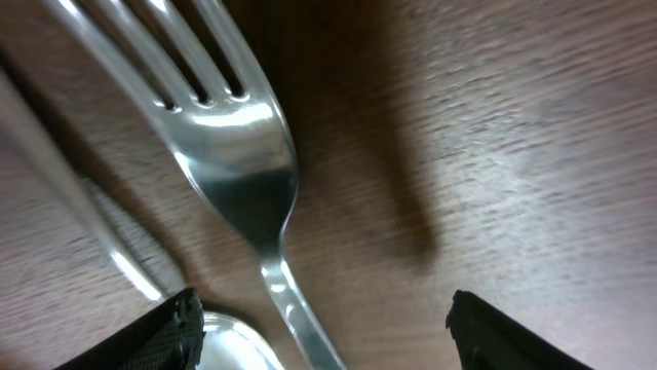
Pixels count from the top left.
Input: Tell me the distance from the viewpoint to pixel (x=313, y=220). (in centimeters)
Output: 8.9 centimeters
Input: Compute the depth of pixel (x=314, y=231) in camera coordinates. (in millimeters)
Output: 92 millimeters
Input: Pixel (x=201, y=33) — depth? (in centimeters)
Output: 6.1 centimeters
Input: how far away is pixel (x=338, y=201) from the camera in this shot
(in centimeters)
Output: 8.6 centimeters
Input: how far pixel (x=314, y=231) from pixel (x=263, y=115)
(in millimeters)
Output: 37 millimeters
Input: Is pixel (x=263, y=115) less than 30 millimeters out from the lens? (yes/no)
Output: no
